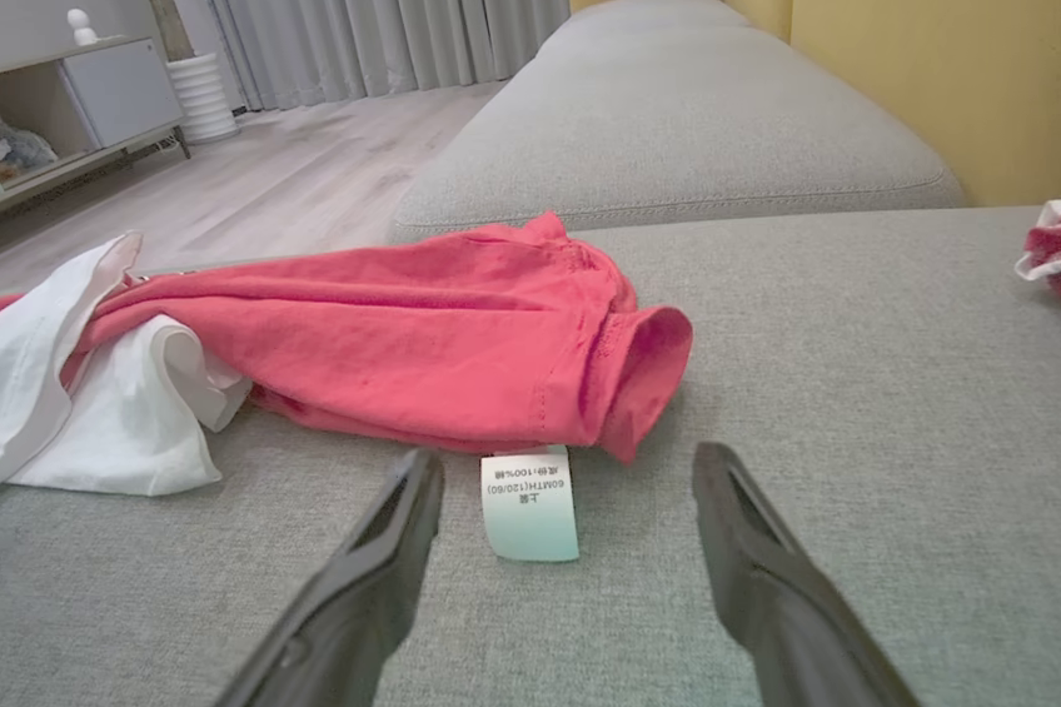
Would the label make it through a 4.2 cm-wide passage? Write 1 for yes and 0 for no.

1

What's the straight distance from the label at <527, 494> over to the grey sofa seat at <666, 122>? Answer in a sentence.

The direct distance between the label at <527, 494> and the grey sofa seat at <666, 122> works out to 58.6 cm.

